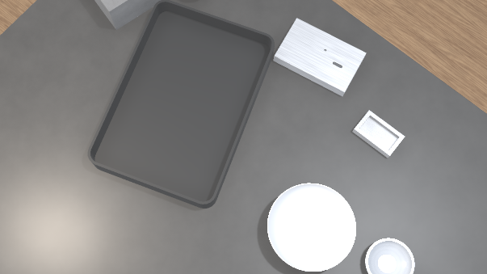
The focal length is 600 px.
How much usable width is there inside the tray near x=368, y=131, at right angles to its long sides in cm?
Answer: about 3.5cm
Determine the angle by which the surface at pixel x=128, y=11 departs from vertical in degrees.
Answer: about 0°
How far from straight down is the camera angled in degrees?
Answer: about 17°
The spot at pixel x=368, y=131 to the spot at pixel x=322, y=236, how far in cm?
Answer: about 22.5cm
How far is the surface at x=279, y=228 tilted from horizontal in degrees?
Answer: about 37°
